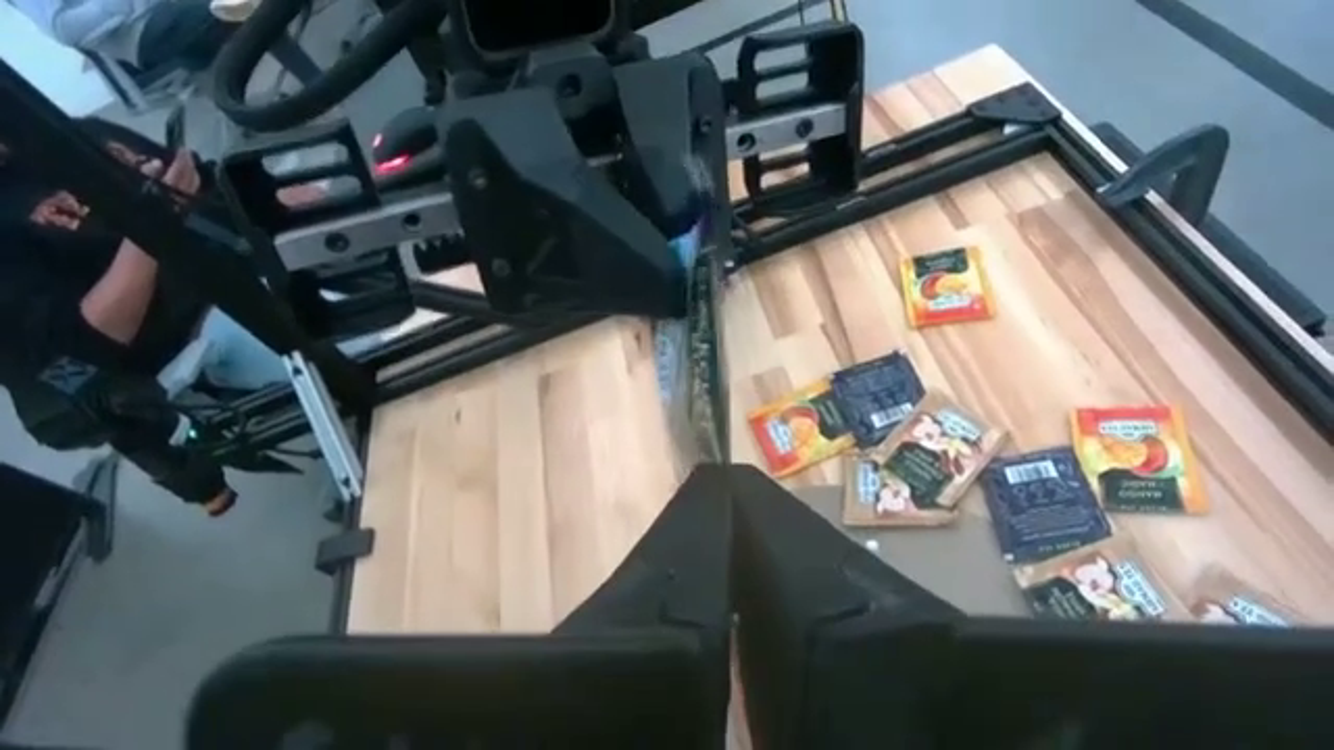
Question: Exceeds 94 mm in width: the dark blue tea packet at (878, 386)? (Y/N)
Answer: N

